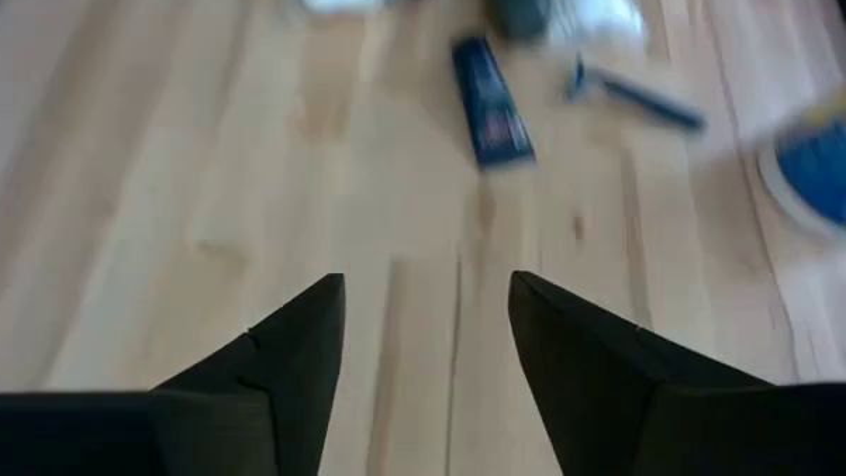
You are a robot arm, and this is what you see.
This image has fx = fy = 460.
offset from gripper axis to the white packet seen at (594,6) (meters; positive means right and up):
[0.156, 0.088]
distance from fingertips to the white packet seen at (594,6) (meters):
0.366
